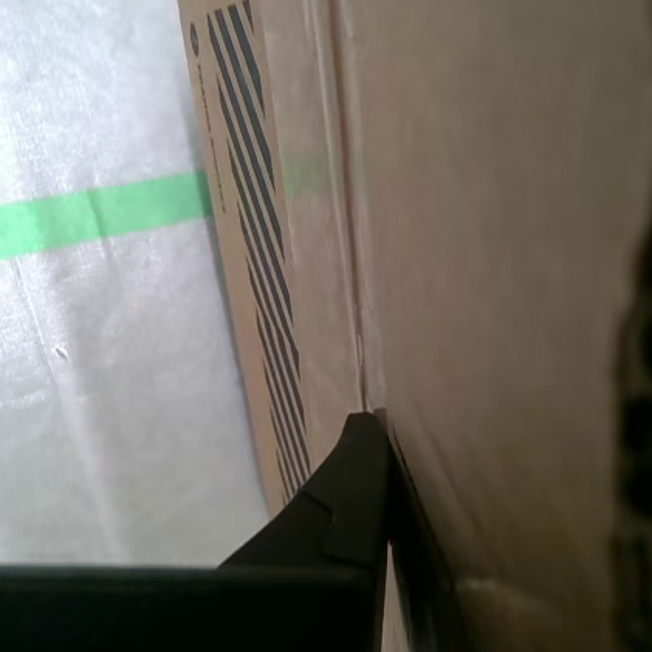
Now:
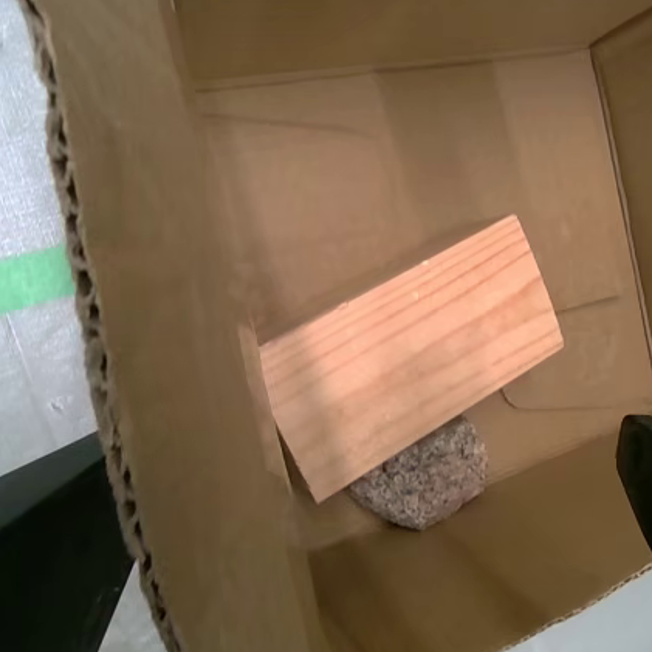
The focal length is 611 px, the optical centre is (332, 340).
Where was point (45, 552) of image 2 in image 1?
on the gripper
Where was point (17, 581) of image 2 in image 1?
on the gripper
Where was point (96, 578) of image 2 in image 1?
on the gripper
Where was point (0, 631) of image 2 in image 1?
on the gripper
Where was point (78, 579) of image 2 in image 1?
on the gripper
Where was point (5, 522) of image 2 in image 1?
on the gripper
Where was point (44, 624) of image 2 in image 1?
on the gripper
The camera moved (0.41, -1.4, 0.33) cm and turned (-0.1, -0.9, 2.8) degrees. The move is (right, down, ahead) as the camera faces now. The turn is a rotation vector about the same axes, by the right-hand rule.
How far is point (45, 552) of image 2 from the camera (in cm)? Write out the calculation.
Match in image 1: it moves with the camera, so can't triangulate
Depth ~ 7.1 cm
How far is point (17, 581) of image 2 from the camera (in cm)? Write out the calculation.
Match in image 1: it moves with the camera, so can't triangulate
Depth ~ 6.6 cm
